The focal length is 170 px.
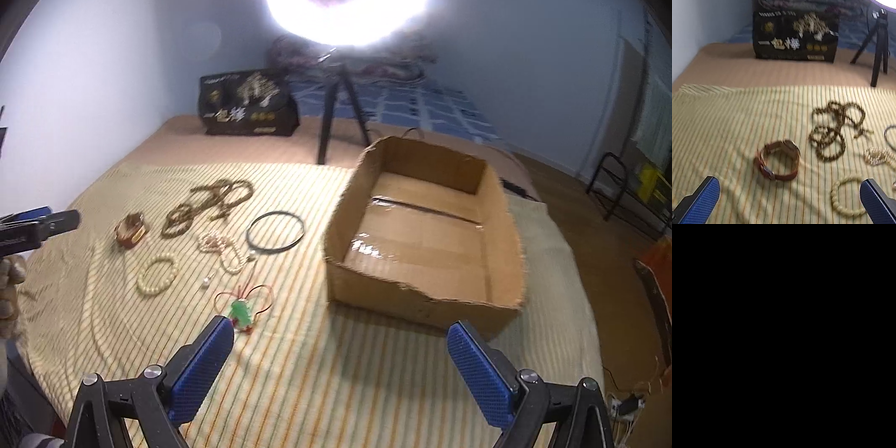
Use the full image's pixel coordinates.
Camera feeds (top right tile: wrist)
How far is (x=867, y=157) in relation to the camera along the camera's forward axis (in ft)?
0.772

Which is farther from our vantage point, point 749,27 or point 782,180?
point 749,27

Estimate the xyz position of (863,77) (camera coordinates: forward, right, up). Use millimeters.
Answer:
(429, 213, 98)

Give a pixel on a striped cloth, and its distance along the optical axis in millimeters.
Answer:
[731, 127], 283 millimeters

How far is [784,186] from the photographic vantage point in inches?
8.19

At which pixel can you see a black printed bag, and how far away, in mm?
(795, 36), 444 mm

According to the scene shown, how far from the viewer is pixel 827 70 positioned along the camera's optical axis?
44.5 centimetres

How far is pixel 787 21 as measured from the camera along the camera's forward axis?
42.4 cm

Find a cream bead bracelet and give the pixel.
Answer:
(847, 200)

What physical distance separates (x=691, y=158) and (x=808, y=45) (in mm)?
395

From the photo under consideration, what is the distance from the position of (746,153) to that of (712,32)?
22.85 inches

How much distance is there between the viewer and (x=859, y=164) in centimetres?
22.8

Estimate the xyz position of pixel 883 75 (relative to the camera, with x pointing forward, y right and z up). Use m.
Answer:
(0.450, 0.296, 0.117)

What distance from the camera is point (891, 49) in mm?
692

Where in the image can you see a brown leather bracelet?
(778, 160)

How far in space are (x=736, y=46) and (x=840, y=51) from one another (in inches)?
14.31

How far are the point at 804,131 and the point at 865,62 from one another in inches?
14.72

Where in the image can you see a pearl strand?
[885,159]

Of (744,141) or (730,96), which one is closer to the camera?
(744,141)

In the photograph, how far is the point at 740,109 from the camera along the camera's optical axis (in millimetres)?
319

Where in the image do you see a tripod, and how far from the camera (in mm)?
(881, 46), 363 mm

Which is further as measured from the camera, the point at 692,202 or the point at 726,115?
the point at 726,115

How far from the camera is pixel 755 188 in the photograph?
20.6cm
